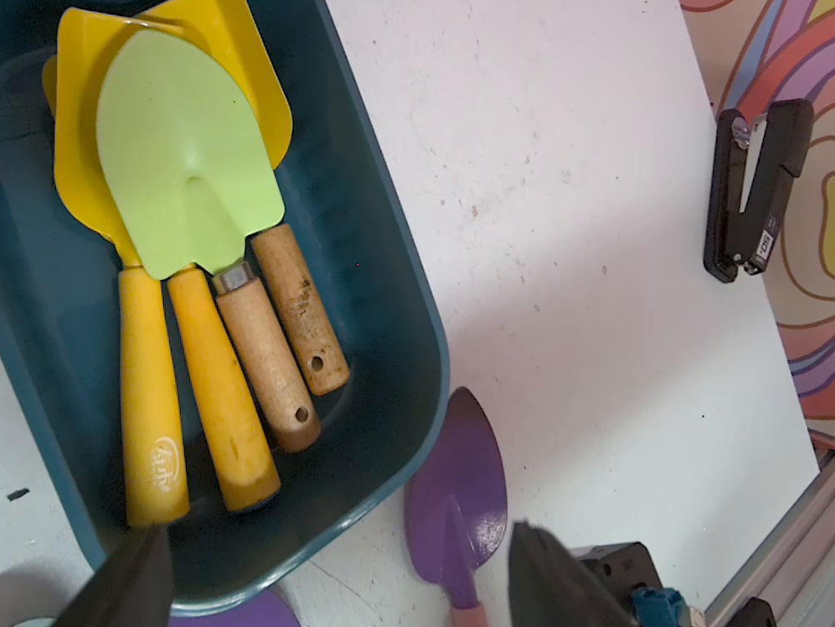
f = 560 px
### Measured only along the gripper's pointing direction, how far away from the fingertips is the purple shovel at (x=459, y=488)? A rough figure will do.
17 cm

### How far do I shift left or right to line up with the purple shovel at (x=459, y=488)? A rough figure will do.
right 7 cm

